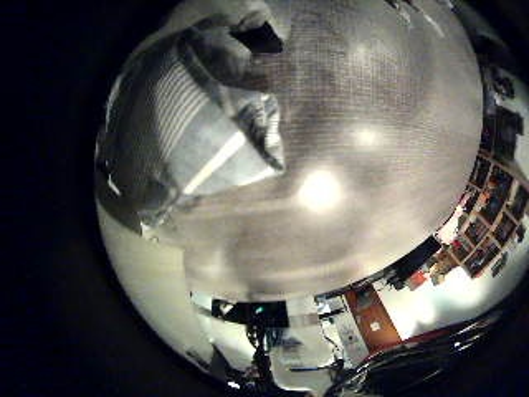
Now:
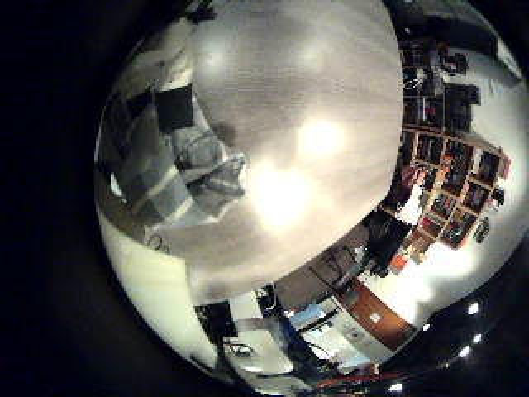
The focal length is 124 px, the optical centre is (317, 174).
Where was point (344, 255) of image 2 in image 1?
hidden
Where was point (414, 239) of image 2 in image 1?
[440, 259]
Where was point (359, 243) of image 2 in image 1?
hidden
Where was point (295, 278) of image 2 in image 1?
hidden
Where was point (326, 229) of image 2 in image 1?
[413, 243]
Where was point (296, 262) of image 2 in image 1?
[380, 268]
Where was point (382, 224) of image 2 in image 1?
hidden
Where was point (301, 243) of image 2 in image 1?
[395, 254]
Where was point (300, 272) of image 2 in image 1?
hidden
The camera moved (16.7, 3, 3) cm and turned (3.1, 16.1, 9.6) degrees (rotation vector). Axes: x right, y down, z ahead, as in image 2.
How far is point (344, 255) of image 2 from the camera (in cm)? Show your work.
Same point in image 1: hidden, so can't triangulate
Depth ≈ 210.4 cm
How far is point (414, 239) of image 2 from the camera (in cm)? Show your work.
Same point in image 1: (440, 259)
Lens distortion: too large to triangulate
Depth ≈ 163.1 cm
